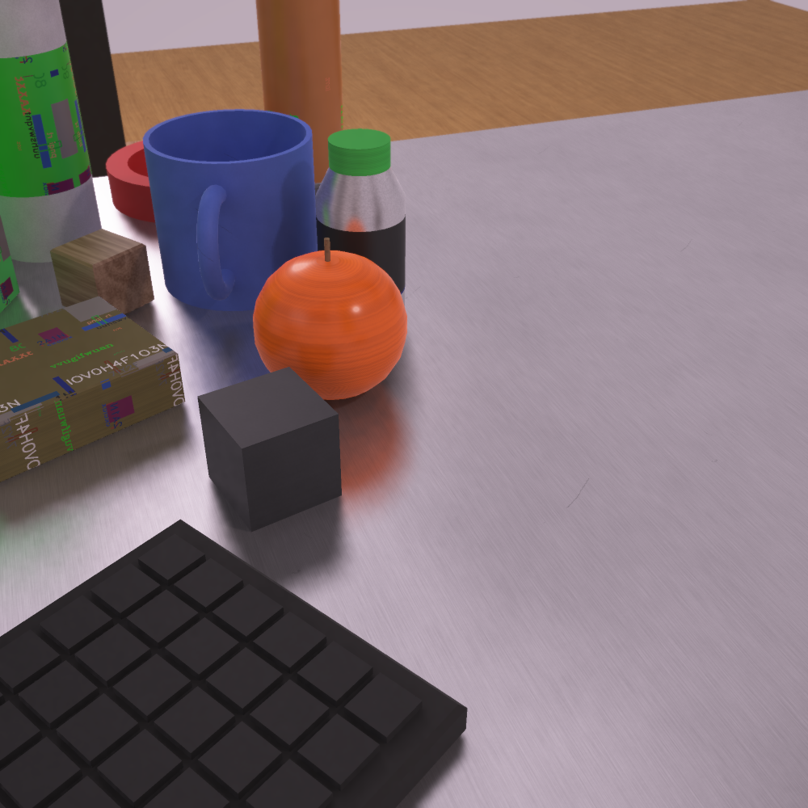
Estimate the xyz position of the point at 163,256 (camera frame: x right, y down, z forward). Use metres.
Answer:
(-0.129, -0.079, 0.500)

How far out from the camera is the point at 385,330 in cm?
39.6

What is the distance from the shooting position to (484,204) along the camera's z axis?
618 millimetres

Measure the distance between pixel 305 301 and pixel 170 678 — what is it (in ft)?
0.556

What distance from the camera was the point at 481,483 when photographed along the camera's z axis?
1.237 feet

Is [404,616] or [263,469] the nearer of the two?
[404,616]

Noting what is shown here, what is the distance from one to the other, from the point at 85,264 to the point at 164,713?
27.1cm

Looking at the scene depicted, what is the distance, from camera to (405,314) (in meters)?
0.414

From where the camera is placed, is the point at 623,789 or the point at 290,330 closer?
the point at 623,789

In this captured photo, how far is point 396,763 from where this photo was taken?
0.255 metres

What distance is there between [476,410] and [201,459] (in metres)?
0.123

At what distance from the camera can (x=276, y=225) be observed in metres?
0.477

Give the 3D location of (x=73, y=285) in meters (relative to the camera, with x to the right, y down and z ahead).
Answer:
(-0.171, -0.061, 0.480)

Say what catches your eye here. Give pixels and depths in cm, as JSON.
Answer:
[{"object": "cube", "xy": [103, 271], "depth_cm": 46.8}]

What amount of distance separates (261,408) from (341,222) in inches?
5.20

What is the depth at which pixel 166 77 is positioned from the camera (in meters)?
4.284

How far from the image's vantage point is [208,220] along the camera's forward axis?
1.426 ft

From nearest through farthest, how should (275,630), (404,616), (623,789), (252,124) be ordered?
1. (623,789)
2. (275,630)
3. (404,616)
4. (252,124)
